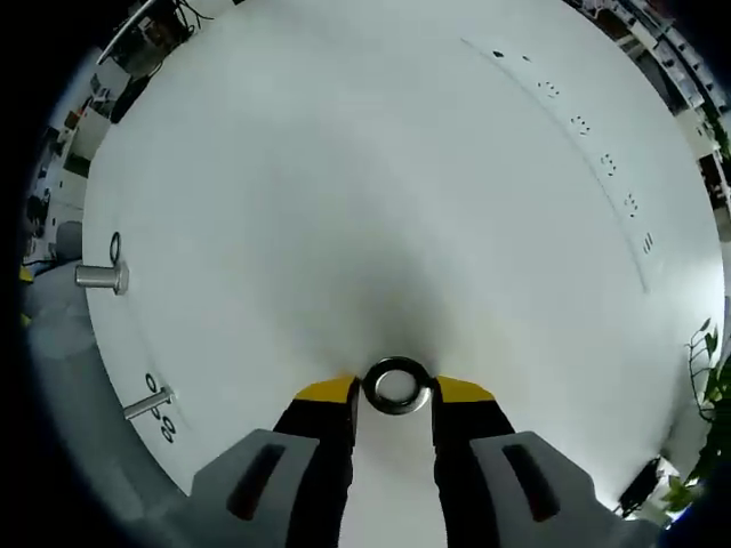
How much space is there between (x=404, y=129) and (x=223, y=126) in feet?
0.509

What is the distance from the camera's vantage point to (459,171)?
0.138 meters

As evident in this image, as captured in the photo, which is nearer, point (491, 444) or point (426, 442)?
point (491, 444)

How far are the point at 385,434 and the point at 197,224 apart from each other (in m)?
0.201

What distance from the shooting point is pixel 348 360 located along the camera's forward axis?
134 mm

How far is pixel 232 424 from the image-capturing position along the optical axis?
0.133 m

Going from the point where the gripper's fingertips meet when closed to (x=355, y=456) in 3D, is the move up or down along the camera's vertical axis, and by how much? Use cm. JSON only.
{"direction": "down", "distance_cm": 7.1}

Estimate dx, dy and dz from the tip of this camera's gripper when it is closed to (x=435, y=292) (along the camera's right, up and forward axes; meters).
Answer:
(0.019, 0.044, 0.007)

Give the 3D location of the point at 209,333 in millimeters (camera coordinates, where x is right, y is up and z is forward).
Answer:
(-125, -44, 136)

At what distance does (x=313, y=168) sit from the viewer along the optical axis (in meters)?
0.140

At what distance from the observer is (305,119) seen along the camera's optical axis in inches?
5.57

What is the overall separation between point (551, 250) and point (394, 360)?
4.93 inches

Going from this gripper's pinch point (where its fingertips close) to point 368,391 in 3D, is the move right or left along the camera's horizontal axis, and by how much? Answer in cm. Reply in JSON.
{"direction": "left", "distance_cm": 1.9}

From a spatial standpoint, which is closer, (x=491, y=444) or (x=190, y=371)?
(x=491, y=444)

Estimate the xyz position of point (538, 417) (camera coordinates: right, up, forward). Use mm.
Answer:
(118, -109, 130)

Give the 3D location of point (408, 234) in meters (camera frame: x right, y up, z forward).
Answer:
(0.015, 0.022, 0.137)

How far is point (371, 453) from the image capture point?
5.14 inches

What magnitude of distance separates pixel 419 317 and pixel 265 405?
12.2cm

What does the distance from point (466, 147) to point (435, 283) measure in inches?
3.68

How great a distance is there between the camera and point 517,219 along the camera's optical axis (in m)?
0.136

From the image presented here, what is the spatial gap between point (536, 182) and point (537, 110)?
0.080 meters

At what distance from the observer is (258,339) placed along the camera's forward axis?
0.136 m

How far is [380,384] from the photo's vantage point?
0.122 m

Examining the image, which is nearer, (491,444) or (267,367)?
(491,444)

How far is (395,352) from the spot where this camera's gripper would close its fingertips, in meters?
0.012
